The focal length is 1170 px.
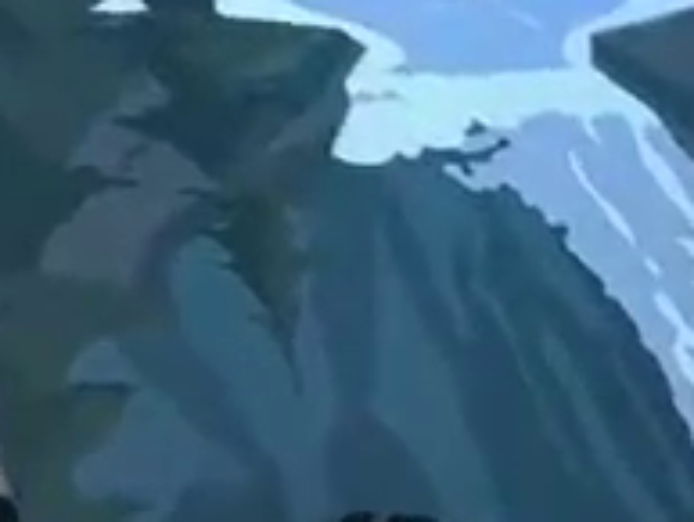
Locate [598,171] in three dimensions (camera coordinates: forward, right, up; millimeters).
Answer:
(153, 29, 10)

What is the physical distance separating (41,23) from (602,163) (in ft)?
0.230

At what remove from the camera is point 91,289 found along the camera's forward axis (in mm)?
117

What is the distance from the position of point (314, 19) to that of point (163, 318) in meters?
0.054

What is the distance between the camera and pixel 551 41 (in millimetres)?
168

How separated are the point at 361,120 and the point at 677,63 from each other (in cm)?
5.1

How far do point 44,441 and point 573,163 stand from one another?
0.253 feet

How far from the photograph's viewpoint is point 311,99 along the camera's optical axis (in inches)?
5.71

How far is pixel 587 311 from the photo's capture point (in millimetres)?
139

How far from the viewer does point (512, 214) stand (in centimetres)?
14.4

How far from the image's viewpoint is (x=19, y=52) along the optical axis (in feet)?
0.440

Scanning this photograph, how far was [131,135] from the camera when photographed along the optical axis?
13.2 cm

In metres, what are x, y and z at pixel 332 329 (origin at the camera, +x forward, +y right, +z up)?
(0.125, -0.002, -0.007)

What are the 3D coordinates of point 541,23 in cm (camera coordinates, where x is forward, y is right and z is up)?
(16.9, 2.4, 3.1)

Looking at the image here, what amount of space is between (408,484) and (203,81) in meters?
0.054

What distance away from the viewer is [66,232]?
0.395 ft

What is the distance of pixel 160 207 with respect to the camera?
12.7 cm

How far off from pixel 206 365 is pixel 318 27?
5.6cm
